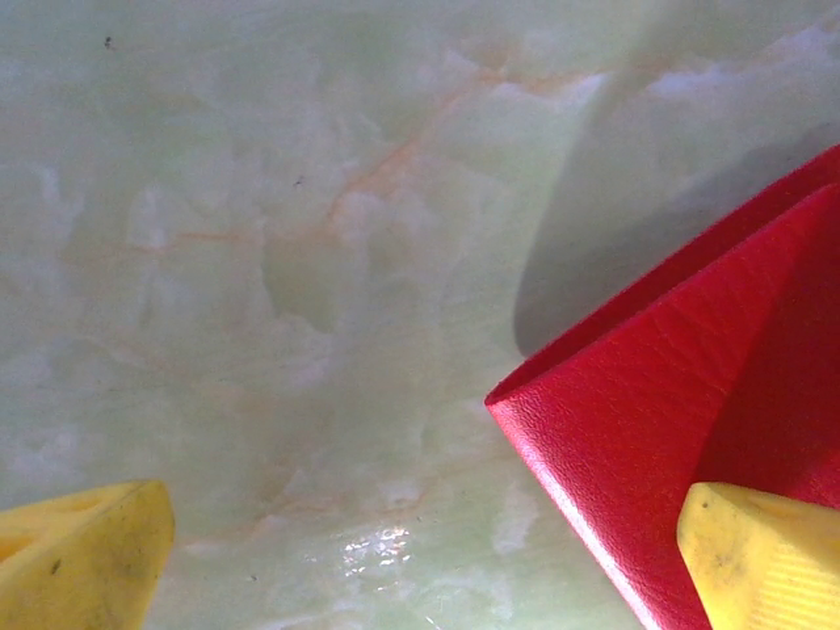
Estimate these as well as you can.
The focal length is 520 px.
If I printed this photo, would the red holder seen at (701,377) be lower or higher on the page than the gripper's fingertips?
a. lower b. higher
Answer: b. higher
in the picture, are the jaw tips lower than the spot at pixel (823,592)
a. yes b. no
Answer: b. no
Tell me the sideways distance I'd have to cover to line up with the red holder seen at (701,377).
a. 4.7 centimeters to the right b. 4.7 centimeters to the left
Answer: a. 4.7 centimeters to the right
